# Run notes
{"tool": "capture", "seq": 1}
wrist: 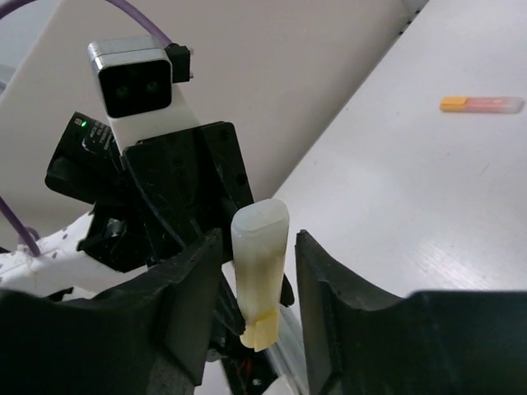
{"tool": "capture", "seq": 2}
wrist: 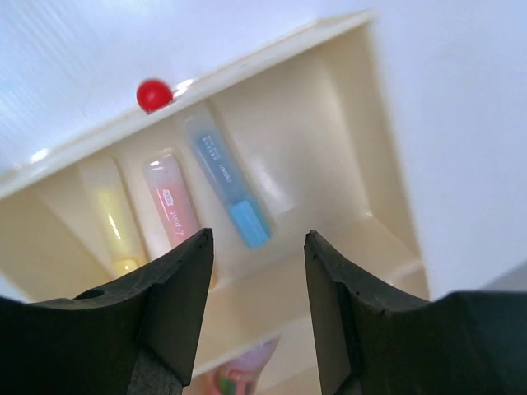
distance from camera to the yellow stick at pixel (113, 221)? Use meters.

0.227 m

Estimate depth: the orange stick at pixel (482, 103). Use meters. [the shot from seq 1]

0.500 m

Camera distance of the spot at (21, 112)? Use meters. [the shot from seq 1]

0.582 m

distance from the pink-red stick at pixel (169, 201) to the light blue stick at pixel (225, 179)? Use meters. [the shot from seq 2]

0.046 m

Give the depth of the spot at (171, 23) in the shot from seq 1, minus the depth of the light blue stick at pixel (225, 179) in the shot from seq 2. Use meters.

0.380 m

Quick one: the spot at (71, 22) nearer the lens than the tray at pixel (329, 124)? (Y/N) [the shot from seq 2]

Y

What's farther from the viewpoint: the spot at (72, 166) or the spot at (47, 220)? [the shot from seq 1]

the spot at (47, 220)

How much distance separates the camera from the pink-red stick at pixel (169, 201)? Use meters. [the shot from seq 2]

0.236 m

